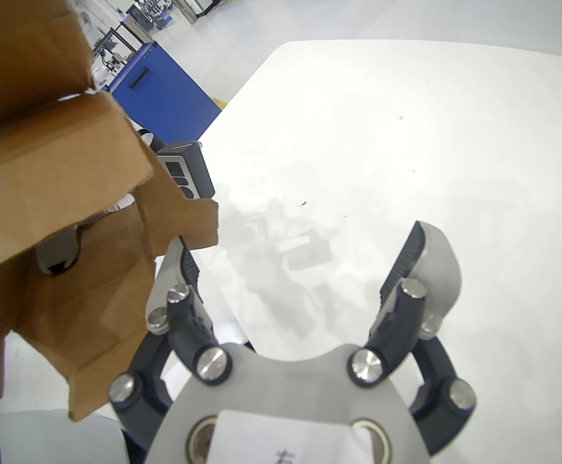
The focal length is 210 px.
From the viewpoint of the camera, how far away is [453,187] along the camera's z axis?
0.842 ft

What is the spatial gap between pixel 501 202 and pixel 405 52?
0.34 metres

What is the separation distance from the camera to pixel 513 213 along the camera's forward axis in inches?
8.53

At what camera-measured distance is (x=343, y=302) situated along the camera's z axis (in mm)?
264

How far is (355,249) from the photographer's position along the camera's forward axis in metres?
0.28

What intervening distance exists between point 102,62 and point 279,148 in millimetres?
2259

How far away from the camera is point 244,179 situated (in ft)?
1.50

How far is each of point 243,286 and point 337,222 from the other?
0.606 ft

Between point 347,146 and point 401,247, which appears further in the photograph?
point 347,146

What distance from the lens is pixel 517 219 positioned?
0.21m

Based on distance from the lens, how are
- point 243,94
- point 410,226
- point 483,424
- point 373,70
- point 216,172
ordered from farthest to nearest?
point 243,94
point 216,172
point 373,70
point 410,226
point 483,424

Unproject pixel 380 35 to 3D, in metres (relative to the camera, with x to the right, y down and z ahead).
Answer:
(0.715, -1.356, 1.484)

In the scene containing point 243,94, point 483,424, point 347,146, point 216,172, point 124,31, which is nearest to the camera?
point 483,424

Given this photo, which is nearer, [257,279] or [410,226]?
[410,226]

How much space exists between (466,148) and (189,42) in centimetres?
614.5

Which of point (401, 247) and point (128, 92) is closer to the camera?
point (401, 247)

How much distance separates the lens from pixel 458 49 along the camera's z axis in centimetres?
33.4

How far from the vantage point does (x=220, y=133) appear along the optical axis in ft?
1.94

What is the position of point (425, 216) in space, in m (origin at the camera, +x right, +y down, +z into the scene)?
(0.177, -0.004, 0.259)

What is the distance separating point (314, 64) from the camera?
1.680 feet

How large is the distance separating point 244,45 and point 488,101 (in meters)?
3.36

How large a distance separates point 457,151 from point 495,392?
10.66 inches

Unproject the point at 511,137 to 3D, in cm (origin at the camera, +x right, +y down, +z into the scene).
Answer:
(28.6, -10.3, 24.5)
